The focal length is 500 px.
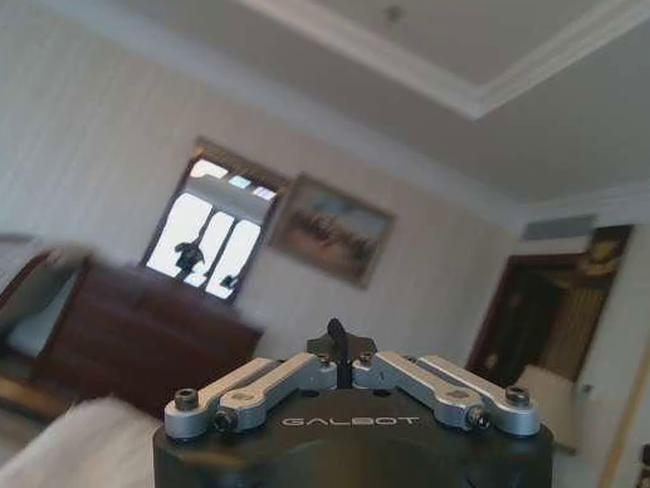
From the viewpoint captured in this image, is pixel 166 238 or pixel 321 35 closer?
pixel 321 35

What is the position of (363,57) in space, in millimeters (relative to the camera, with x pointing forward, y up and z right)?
(2667, 1012, 211)

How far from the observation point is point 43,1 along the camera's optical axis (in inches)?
124.13

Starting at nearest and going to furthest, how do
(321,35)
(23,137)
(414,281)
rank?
(321,35), (23,137), (414,281)

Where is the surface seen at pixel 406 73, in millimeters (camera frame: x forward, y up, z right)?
(2720, 938, 449)

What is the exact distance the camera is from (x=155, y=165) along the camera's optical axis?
10.897ft

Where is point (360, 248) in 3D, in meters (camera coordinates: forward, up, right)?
(3.639, -0.030, 0.256)

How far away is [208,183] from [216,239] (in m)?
0.397

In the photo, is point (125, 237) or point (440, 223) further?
point (440, 223)

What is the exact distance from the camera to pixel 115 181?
10.708ft

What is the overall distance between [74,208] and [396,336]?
95.03 inches

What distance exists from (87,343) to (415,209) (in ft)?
7.893

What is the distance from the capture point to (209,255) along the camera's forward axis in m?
3.409

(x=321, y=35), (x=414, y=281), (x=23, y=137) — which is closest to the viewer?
(x=321, y=35)

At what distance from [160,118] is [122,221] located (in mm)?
746

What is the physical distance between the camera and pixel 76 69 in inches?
126.55

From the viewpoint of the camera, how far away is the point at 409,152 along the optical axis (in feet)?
12.182

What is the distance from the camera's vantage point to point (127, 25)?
10.605ft

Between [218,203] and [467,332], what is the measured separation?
210.6cm

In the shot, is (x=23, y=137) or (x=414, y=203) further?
(x=414, y=203)

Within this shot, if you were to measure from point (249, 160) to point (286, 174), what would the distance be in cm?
27.6

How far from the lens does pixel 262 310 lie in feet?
11.375

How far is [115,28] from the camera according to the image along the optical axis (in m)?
3.226
